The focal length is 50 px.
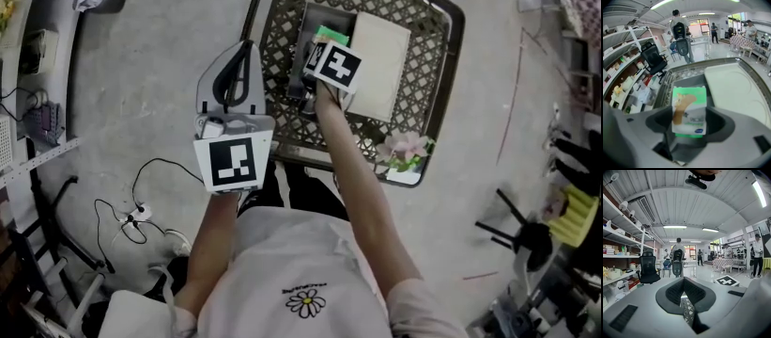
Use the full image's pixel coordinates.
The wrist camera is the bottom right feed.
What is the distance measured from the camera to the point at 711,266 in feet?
13.76

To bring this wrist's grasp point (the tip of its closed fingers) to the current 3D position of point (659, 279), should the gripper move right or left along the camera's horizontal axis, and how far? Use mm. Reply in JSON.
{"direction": "left", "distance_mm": 654}

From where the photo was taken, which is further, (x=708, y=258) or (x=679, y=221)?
(x=708, y=258)

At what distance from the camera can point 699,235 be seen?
431.0cm

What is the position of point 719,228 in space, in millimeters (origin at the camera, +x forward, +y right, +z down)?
(3012, 2345, -1784)

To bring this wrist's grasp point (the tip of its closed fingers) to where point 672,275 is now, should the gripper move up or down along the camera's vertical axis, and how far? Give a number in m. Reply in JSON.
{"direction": "down", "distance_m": 1.077}

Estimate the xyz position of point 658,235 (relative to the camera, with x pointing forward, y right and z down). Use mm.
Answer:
(3795, -2520, -1677)

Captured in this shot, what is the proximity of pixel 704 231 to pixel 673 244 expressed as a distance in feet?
11.35

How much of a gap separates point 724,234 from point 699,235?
2354 mm

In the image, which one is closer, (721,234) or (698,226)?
(698,226)

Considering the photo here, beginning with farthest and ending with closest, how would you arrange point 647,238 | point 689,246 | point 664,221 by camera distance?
point 689,246 → point 664,221 → point 647,238

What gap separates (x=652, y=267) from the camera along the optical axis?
128.1 centimetres

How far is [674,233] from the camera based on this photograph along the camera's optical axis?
12.667 feet

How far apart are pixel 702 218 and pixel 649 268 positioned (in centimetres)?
320.0

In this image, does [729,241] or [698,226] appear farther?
[729,241]

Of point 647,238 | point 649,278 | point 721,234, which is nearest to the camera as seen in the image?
point 649,278

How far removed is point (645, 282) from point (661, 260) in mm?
3288

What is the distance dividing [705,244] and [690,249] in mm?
1953

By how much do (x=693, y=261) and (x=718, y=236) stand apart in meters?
4.09

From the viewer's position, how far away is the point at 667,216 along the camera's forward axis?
190.9 centimetres

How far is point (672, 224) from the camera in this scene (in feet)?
8.42

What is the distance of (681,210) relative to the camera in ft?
5.60

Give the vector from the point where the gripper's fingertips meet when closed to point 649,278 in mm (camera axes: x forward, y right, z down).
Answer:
(851, -909, 563)

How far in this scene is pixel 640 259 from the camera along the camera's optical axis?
3.621 ft

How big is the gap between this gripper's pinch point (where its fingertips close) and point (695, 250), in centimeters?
557.5

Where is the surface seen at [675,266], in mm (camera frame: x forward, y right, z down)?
(1472, -356, 382)

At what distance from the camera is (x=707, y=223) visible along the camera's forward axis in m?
2.64
